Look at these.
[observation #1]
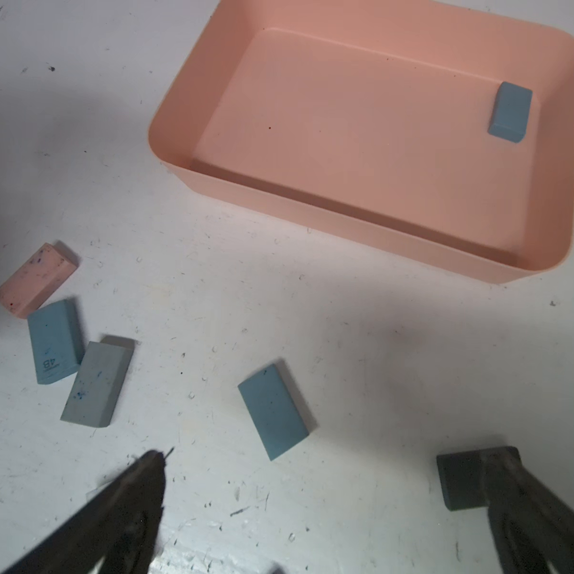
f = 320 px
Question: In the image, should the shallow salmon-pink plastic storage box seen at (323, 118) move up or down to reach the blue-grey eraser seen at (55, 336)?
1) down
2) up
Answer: 1) down

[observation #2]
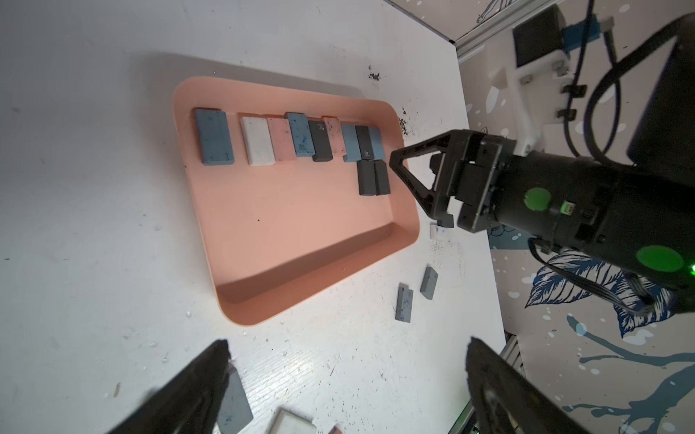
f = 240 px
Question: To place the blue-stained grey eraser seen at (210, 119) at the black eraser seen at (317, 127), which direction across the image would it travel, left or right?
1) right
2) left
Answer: 1) right

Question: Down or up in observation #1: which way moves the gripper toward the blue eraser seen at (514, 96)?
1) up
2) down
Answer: 1) up

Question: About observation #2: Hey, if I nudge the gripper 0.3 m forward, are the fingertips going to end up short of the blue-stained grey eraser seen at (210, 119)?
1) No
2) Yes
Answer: 1) No

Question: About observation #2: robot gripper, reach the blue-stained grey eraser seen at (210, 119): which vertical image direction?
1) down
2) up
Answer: 2) up

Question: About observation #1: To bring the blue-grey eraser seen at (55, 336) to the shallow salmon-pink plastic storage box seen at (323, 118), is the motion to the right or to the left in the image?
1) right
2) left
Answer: 1) right

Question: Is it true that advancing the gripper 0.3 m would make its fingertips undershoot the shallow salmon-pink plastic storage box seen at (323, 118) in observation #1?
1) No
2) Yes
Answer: 1) No

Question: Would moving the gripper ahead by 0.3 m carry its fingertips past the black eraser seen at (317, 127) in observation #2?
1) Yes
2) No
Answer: 1) Yes

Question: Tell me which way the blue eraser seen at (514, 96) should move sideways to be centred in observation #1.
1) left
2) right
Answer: 1) left

